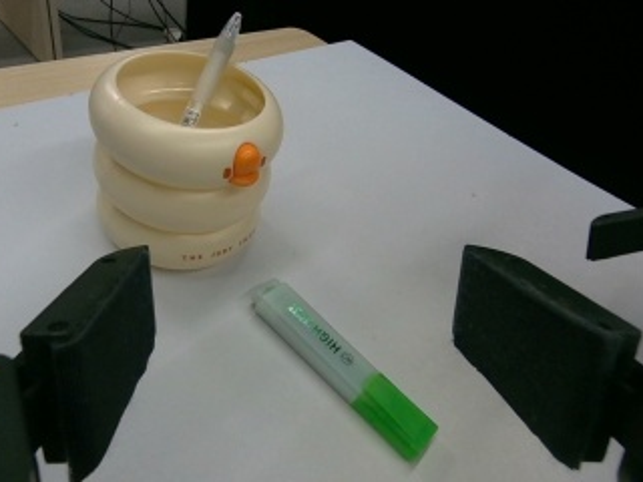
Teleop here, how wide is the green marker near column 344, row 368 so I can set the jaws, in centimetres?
Around 2.4 centimetres
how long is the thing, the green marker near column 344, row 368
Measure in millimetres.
Around 121 millimetres
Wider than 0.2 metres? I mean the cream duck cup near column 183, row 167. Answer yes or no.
No
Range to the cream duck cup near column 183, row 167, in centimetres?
Around 20.4 centimetres
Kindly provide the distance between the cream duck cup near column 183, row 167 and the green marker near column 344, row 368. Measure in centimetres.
Around 13.3 centimetres
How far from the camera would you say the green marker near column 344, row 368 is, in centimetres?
Around 23.3 centimetres
